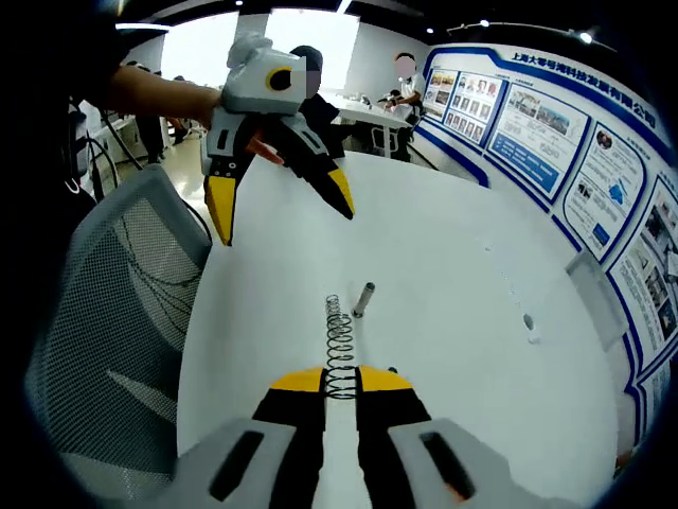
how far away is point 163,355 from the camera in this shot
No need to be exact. roughly 21cm
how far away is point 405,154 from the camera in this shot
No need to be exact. roughly 245cm
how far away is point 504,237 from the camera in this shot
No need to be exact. roughly 58cm
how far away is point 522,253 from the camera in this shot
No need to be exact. roughly 54cm
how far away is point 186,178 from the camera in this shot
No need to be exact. roughly 184cm
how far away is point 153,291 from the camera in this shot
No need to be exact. roughly 22cm
